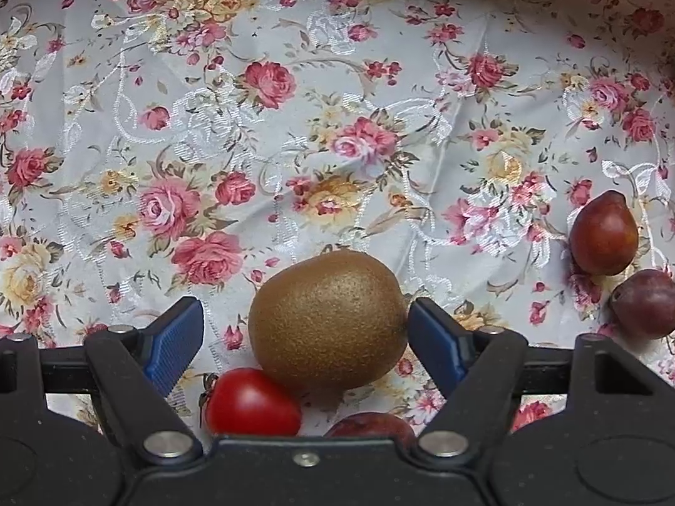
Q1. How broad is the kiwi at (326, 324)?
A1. 55 millimeters

